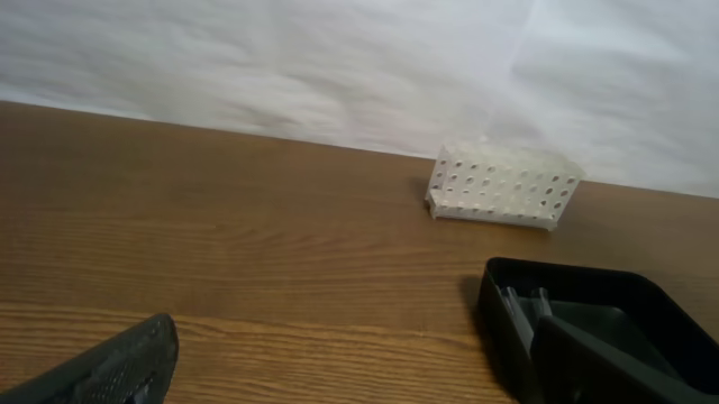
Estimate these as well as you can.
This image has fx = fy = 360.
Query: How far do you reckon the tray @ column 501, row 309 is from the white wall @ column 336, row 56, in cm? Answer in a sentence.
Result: The 3D distance between the tray @ column 501, row 309 and the white wall @ column 336, row 56 comes to 42.9 cm.
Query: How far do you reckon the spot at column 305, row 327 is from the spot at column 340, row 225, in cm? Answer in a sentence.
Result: The 3D distance between the spot at column 305, row 327 and the spot at column 340, row 225 comes to 15.5 cm.
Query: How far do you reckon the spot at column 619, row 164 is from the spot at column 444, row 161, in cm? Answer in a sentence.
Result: The 3D distance between the spot at column 619, row 164 and the spot at column 444, row 161 comes to 44.0 cm.
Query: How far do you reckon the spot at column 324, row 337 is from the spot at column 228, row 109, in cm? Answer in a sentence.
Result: The 3D distance between the spot at column 324, row 337 and the spot at column 228, row 109 comes to 43.6 cm.
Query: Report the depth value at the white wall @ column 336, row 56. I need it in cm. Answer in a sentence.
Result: The camera is separated from the white wall @ column 336, row 56 by 55.5 cm.
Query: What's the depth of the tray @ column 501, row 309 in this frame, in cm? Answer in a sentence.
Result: In camera coordinates, the tray @ column 501, row 309 has a depth of 30.3 cm.
